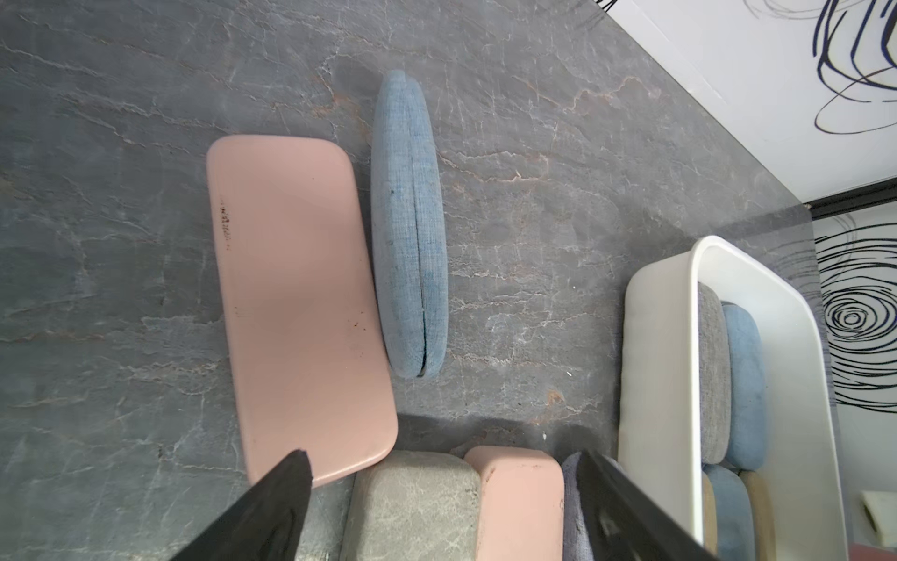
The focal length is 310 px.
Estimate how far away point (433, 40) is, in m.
0.256
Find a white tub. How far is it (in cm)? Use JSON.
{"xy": [658, 454], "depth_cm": 22.7}
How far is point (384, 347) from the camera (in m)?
0.167
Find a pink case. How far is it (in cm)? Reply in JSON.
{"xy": [309, 365], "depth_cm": 15.1}
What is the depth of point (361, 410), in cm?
15.7
